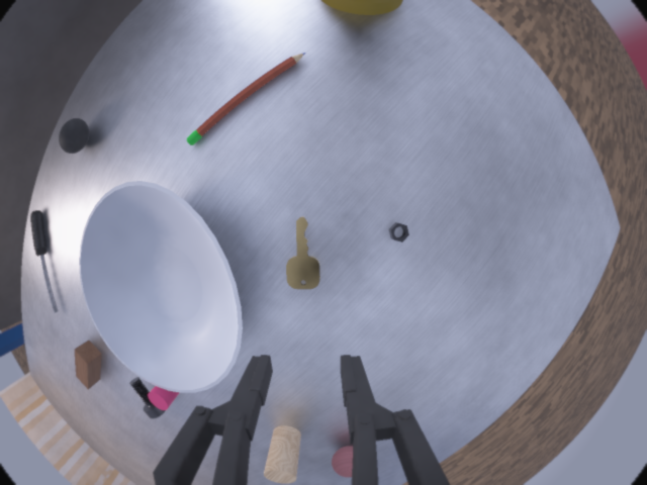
From the lens, the key seen at (302, 262) is about 18 cm away.
Along the camera's viewing axis, the nut seen at (404, 232) is 17 cm out.
Along the camera's viewing axis, the ball seen at (343, 461) is 18 cm out.
The cylinder seen at (283, 455) appears at a camera distance of 16 cm.
The estimated depth of the pencil seen at (242, 97) from the camera is 16 cm.
The estimated depth of the bowl seen at (160, 288) from the camera is 18 cm.
The distance from the camera to the surface at (279, 157) is 17 cm.
The distance between the camera and the surface at (221, 345) comes out to 16 cm.
